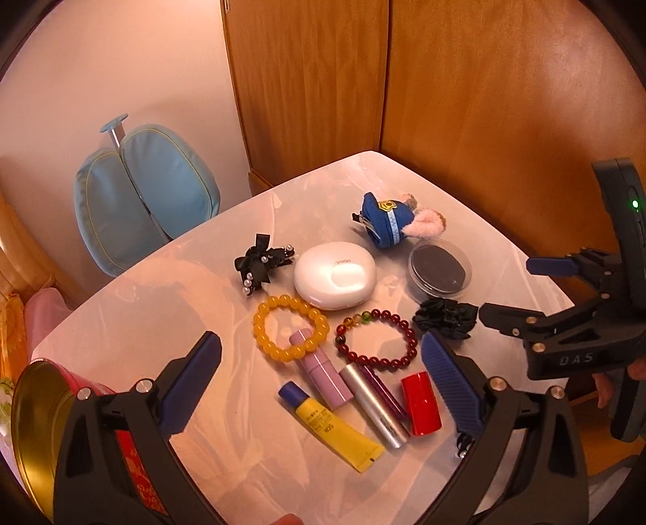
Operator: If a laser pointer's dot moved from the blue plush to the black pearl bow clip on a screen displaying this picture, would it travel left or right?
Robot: left
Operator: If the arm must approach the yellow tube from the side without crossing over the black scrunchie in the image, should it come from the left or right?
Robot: left
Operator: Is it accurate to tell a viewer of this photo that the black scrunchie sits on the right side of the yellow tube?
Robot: yes
